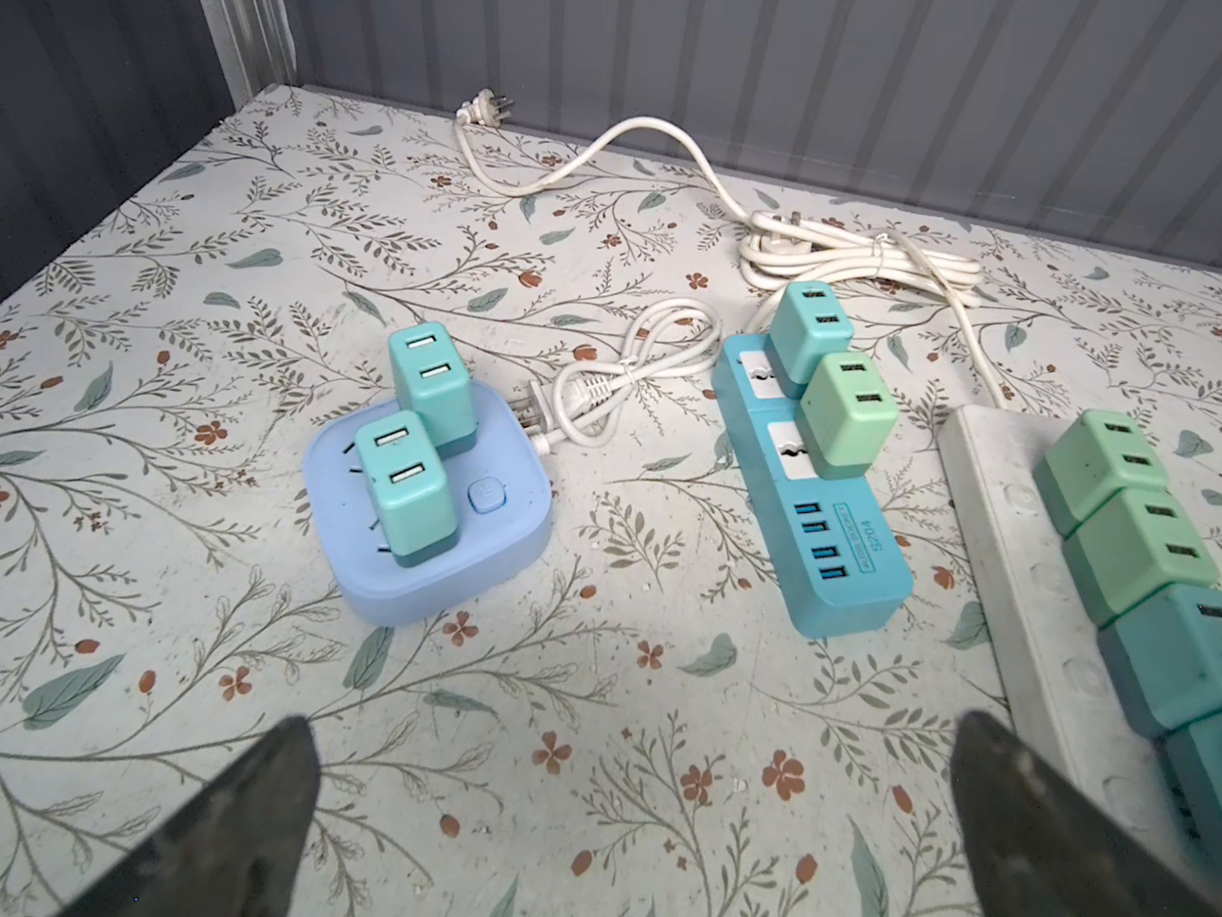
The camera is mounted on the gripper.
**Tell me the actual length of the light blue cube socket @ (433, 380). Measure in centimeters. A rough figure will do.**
approximately 6 cm

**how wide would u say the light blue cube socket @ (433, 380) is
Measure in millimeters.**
approximately 31 mm

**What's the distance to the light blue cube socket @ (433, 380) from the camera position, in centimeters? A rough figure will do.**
approximately 27 cm

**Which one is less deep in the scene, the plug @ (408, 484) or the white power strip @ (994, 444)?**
the plug

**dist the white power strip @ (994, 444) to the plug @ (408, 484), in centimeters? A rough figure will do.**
approximately 30 cm

